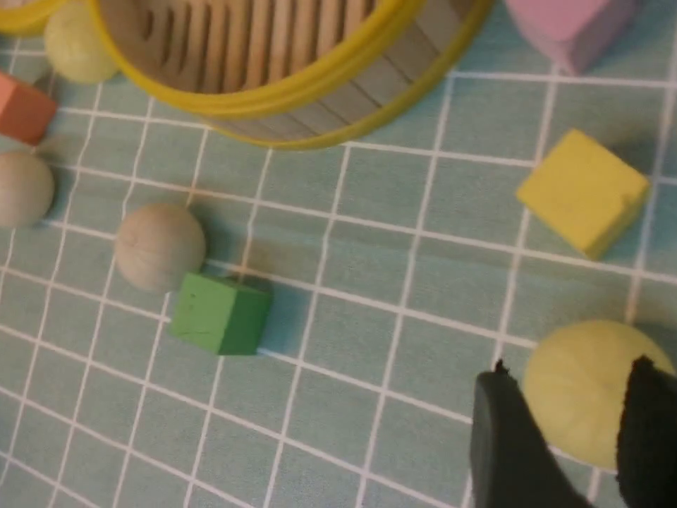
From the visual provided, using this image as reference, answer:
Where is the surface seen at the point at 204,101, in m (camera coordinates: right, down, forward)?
(-0.061, -0.070, 0.291)

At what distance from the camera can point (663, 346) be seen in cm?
26.1

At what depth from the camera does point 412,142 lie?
1.030 ft

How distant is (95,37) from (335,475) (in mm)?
291

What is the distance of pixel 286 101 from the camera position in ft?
0.908

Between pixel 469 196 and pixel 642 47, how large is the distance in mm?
93

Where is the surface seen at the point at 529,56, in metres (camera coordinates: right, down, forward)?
(0.086, -0.089, 0.295)

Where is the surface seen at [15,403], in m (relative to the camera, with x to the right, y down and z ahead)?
(-0.209, 0.096, 0.403)

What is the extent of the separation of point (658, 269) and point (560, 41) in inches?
3.90

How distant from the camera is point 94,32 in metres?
0.385

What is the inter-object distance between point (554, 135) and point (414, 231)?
0.074 meters

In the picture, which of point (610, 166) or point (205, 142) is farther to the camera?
point (205, 142)

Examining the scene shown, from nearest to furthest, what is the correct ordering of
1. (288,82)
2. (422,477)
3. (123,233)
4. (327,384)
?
(288,82) → (422,477) → (327,384) → (123,233)

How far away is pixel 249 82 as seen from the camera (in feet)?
1.086

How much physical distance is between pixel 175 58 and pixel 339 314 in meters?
0.169

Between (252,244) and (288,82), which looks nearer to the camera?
(288,82)

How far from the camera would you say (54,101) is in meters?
0.421

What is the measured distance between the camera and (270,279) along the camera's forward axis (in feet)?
1.106

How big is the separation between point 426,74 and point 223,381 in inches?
7.41

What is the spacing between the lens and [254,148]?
351mm

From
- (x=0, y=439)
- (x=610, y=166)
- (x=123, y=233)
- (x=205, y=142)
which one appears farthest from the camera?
(x=0, y=439)

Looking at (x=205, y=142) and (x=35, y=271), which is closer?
(x=205, y=142)

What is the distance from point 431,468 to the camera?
0.957ft
